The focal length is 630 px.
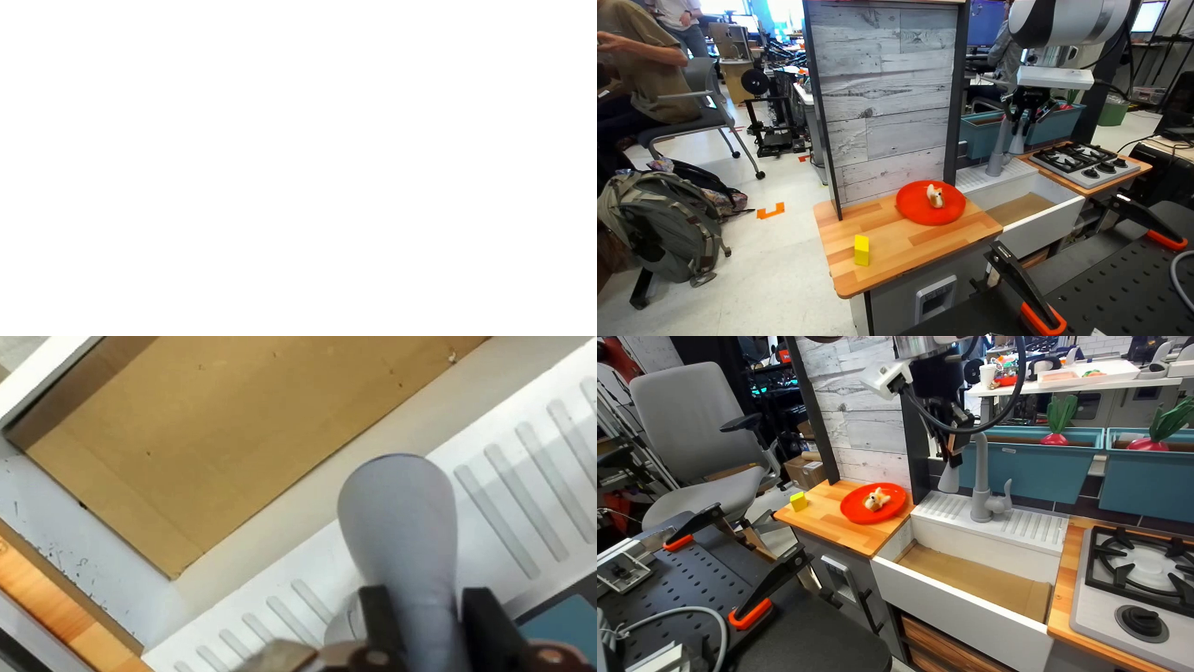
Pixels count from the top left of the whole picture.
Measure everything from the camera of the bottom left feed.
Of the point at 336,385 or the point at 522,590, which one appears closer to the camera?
the point at 522,590

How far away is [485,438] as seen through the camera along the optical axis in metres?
0.325

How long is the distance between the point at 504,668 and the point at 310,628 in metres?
0.253

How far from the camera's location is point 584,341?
1.005 feet

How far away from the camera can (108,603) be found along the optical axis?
0.396 metres

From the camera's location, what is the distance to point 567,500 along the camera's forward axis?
0.335m

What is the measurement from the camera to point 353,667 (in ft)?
0.389

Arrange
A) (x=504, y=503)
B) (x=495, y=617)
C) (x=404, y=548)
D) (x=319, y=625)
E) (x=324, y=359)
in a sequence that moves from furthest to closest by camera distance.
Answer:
(x=324, y=359) > (x=319, y=625) > (x=504, y=503) > (x=404, y=548) > (x=495, y=617)

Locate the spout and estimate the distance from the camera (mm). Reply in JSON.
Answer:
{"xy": [400, 518], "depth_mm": 179}

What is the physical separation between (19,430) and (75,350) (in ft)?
0.365

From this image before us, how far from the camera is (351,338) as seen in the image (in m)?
0.404

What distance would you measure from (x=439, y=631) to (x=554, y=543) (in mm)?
218

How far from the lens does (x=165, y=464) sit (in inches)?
17.08

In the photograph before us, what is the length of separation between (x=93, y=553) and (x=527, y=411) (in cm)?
27.9

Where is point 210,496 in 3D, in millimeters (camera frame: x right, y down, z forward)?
(-61, -4, 445)

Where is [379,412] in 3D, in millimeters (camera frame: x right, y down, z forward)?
(54, -60, 425)

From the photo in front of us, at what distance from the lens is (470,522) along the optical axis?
343 millimetres

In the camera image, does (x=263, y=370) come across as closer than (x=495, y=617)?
No
